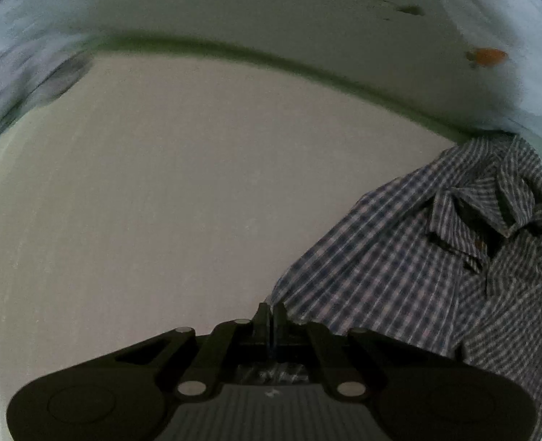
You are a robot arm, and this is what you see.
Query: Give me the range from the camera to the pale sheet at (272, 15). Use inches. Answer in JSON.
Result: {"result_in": 9.8}
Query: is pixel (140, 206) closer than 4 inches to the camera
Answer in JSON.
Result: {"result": false}
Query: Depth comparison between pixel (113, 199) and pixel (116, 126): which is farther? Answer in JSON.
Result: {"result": "pixel (116, 126)"}
